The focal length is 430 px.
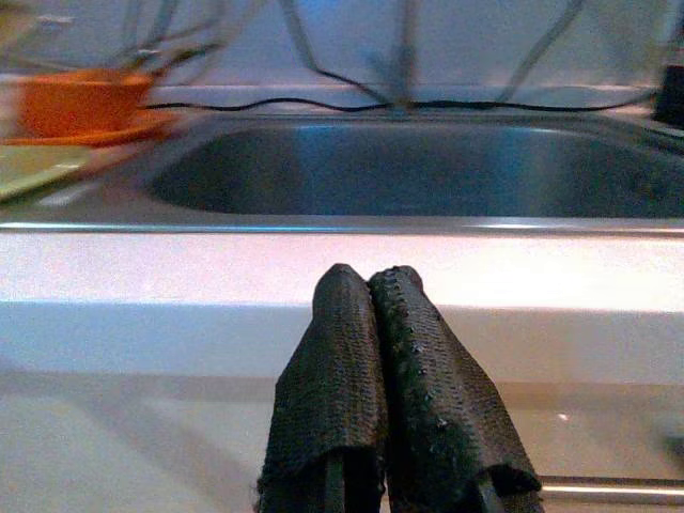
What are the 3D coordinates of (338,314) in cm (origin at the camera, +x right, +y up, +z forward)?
(0.0, -1.1, 7.4)

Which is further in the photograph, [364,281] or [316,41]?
[316,41]

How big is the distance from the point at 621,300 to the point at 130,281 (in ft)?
0.652

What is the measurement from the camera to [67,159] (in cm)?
29.3

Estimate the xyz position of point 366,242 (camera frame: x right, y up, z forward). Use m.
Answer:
(0.013, 0.005, 0.211)

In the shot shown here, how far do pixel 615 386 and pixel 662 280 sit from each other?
0.050m

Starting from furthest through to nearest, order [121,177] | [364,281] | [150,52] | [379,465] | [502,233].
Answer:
1. [150,52]
2. [121,177]
3. [502,233]
4. [364,281]
5. [379,465]

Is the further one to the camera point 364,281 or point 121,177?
point 121,177

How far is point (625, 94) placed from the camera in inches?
24.02

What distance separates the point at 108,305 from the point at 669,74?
0.614m

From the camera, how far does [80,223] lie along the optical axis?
0.749 ft

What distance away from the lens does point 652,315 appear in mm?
161

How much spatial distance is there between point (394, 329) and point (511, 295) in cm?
11.5

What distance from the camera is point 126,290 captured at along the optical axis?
17.3 centimetres

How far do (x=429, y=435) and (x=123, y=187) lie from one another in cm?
29.8

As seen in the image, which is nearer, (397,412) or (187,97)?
(397,412)

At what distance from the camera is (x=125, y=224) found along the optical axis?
22.8cm

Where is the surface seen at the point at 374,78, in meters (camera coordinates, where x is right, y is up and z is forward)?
(0.050, 0.247, 0.608)

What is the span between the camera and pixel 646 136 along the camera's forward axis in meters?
0.473

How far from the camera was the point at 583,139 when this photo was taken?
503 millimetres

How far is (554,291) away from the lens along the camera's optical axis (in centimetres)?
17.4

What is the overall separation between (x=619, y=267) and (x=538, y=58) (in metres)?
0.518

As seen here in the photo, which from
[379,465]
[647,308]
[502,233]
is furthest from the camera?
[502,233]
